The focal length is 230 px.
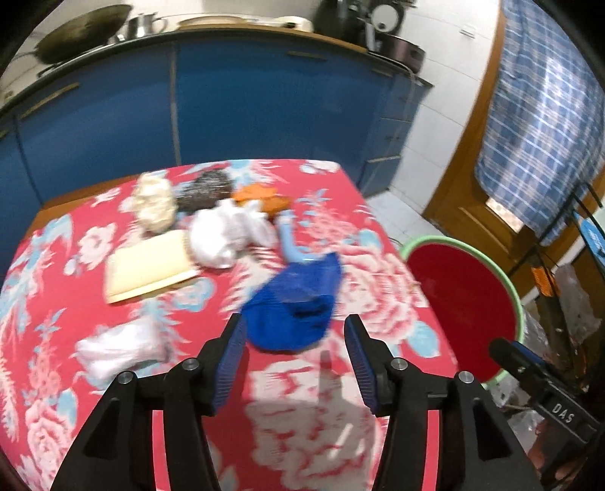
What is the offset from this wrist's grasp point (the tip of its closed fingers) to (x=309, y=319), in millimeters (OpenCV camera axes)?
(9, 9, 30)

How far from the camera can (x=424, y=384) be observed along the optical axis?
2.43 inches

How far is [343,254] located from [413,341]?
0.366 feet

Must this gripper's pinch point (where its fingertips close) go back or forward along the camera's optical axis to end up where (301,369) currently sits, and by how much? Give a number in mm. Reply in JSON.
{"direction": "forward", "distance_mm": 27}

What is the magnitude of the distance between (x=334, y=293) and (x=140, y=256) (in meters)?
0.167

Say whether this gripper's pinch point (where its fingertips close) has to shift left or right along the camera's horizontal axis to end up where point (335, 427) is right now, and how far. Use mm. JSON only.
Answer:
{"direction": "right", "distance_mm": 27}

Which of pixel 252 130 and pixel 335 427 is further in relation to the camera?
pixel 252 130

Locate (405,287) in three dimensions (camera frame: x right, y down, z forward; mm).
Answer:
(110, 30, 218)

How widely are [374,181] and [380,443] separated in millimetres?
1310

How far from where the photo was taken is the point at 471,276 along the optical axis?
33.2cm

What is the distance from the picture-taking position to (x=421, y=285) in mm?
405

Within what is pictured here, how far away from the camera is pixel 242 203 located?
0.793ft

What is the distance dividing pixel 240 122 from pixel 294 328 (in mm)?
573

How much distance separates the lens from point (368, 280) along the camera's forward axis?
218 mm

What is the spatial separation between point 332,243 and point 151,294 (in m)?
0.186

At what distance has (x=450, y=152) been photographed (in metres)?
0.996

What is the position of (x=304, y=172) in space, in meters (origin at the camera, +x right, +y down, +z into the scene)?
(0.011, -0.130, 0.336)

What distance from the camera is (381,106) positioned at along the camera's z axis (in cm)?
81.4

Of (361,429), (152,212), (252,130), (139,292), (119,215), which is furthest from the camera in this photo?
(252,130)

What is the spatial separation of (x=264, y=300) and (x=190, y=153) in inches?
20.25

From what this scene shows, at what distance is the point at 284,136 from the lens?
65.9cm

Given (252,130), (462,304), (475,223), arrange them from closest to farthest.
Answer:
1. (462,304)
2. (252,130)
3. (475,223)

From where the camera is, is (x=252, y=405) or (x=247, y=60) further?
(x=247, y=60)

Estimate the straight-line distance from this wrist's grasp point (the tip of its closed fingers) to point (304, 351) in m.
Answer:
0.051

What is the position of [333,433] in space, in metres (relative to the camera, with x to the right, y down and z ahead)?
(0.025, 0.123, 0.127)

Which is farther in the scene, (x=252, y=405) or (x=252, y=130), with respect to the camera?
(x=252, y=130)

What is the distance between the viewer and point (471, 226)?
1072 mm
